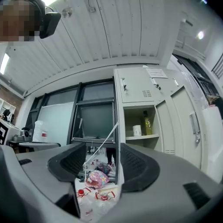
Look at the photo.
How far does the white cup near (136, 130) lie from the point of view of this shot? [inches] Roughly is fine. 19
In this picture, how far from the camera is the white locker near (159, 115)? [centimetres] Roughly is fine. 44
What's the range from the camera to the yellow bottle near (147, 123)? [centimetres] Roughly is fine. 51
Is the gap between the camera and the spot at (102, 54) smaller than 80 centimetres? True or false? false
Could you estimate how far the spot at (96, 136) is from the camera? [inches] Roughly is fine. 50
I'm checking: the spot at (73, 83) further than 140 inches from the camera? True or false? false
